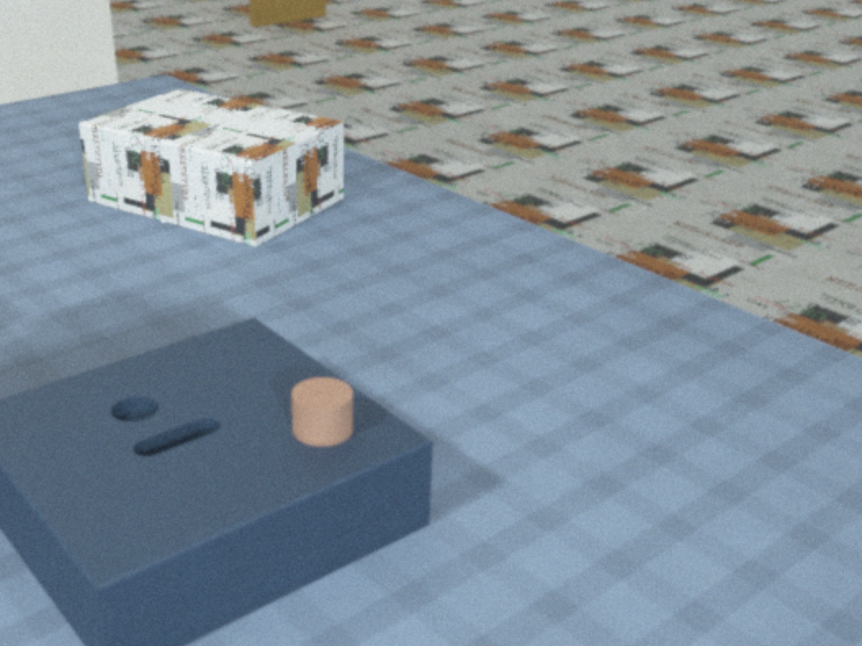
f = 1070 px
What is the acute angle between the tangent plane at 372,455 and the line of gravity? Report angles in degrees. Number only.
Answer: 89
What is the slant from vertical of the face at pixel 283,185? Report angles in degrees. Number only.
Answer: 0
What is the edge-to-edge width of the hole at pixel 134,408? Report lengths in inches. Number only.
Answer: 0.5
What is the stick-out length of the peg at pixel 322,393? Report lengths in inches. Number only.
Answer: 0.4
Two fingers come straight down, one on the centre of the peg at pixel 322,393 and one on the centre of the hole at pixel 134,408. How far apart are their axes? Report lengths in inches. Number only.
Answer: 2.1
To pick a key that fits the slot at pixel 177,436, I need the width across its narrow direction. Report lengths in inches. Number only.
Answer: 0.3
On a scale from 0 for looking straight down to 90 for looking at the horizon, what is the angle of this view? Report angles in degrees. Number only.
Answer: 62
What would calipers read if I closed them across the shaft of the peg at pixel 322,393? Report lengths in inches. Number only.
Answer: 0.6
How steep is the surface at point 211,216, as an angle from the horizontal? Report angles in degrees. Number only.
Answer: 90
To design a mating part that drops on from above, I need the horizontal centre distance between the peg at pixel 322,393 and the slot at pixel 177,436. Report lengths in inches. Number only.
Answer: 1.5
